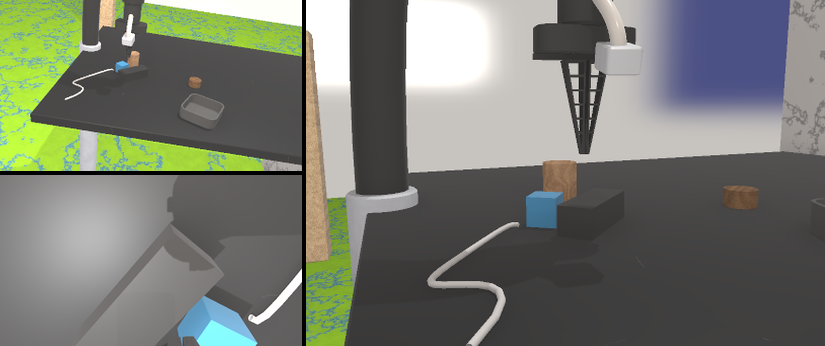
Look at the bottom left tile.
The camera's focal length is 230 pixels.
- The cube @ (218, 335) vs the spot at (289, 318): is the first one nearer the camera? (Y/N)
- Y.
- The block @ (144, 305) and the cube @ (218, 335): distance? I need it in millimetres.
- Around 49 millimetres.
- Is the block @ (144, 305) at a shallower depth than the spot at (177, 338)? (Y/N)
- N.
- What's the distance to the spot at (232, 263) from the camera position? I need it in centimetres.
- Around 16.8 centimetres.
